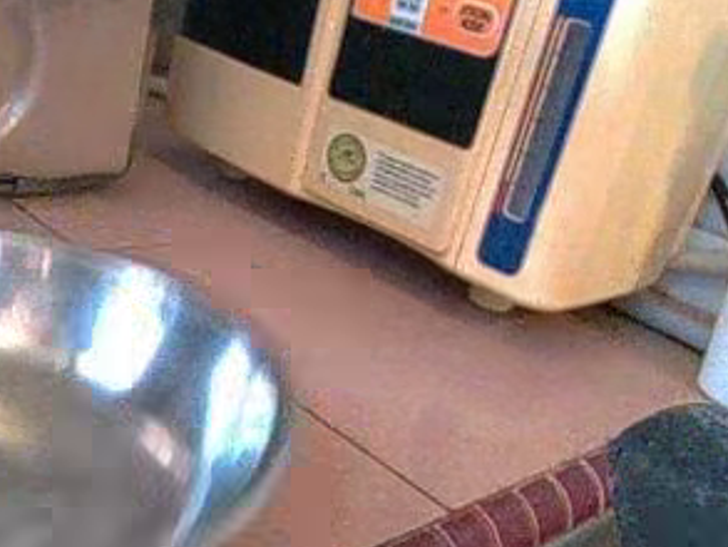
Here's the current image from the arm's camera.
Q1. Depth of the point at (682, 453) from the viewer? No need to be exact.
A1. 0.09 m.

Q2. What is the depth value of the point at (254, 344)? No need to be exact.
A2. 0.24 m.

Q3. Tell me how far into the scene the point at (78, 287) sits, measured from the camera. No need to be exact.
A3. 0.26 m.

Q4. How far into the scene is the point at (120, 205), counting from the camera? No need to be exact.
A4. 0.43 m.

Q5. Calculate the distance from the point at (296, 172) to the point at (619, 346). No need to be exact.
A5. 0.15 m.

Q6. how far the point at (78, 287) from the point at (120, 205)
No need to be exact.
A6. 0.18 m.

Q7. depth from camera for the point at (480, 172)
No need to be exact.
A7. 0.38 m.

